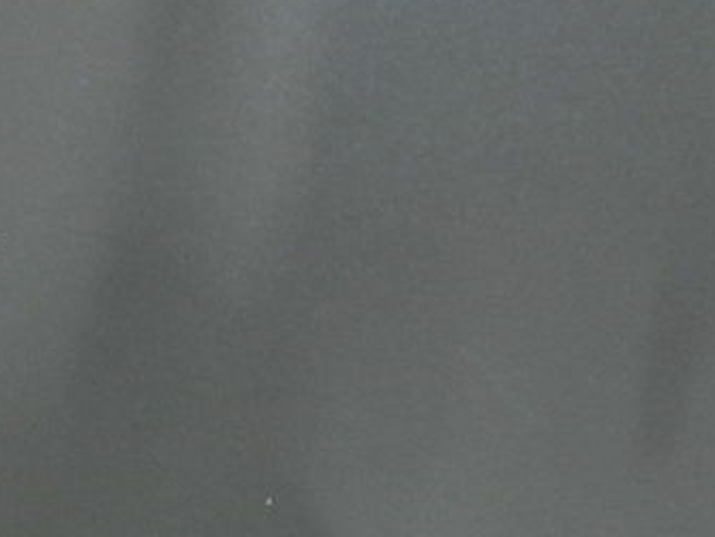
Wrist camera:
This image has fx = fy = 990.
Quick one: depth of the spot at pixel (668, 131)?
I'd say 22.0 cm.
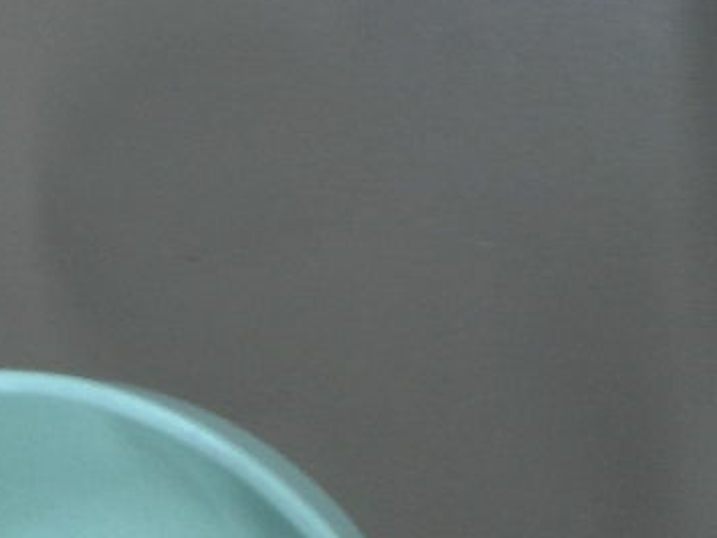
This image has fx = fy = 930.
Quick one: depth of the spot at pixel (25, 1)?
I'd say 32.5 cm.
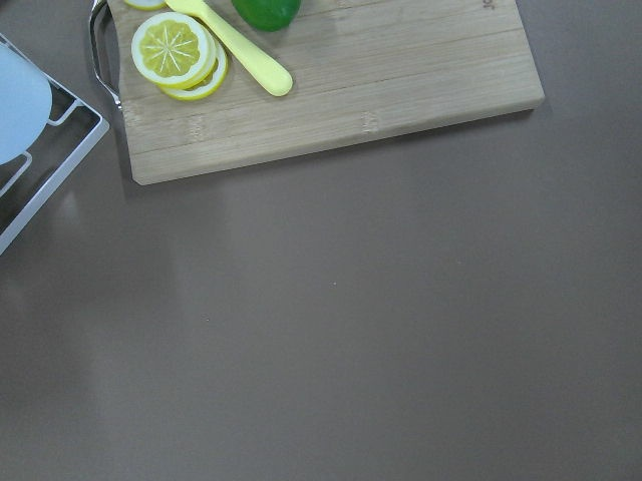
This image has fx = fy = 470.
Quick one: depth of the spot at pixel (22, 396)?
I'd say 33.9 cm.
